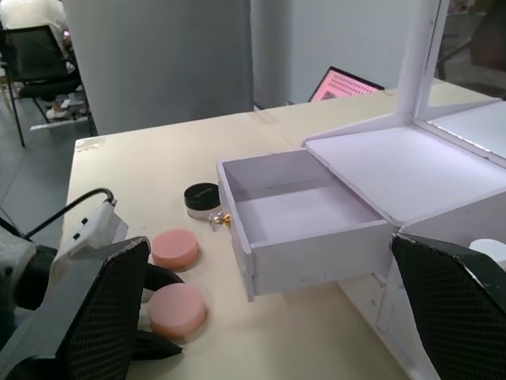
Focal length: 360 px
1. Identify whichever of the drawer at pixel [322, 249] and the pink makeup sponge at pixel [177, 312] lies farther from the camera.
The pink makeup sponge
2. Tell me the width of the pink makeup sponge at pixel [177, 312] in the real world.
48 mm
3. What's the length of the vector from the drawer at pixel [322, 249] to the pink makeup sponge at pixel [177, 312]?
145 mm
